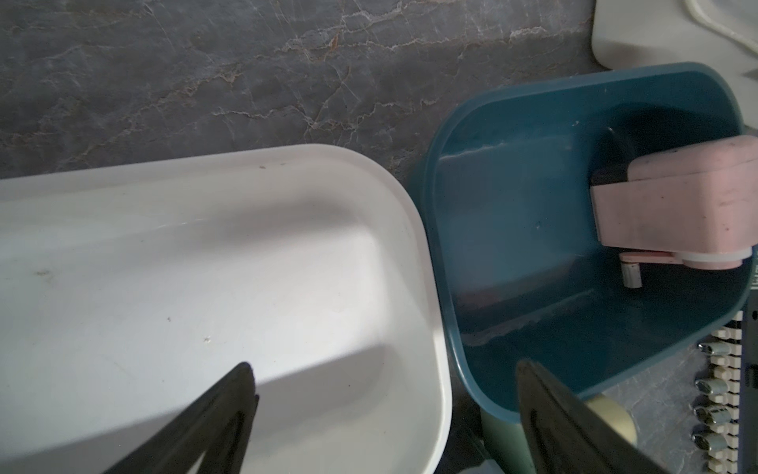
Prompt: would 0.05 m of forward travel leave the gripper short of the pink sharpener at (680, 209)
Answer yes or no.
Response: yes

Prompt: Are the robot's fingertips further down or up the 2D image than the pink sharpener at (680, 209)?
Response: down

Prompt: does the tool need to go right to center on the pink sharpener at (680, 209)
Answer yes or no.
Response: yes

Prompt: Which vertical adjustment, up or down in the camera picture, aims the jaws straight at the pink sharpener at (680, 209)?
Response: up

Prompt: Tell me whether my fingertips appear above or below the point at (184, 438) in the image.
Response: above

